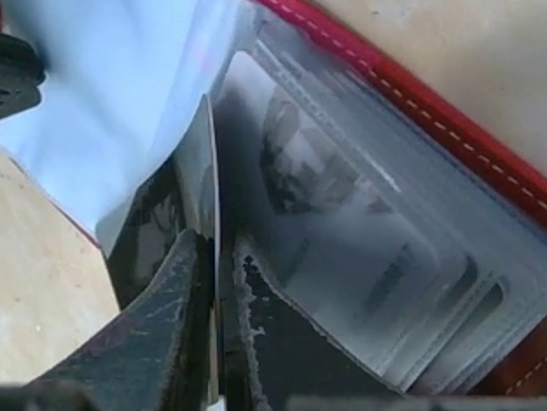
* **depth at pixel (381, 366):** 5.6 in.
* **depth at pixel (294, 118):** 5.3 in.
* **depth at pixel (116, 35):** 6.4 in.
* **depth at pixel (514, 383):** 5.6 in.
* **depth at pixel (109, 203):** 7.5 in.
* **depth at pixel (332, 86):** 5.3 in.
